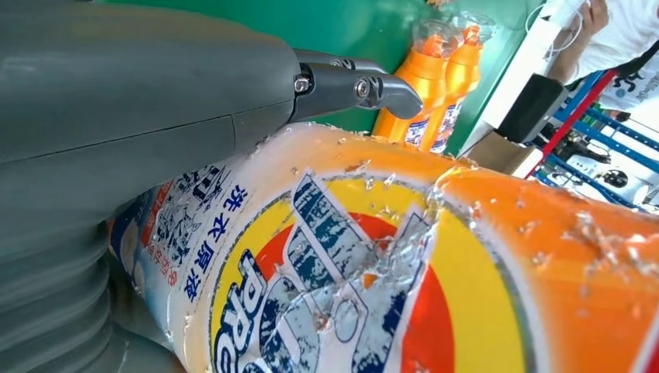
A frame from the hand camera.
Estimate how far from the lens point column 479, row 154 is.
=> 105.5 centimetres
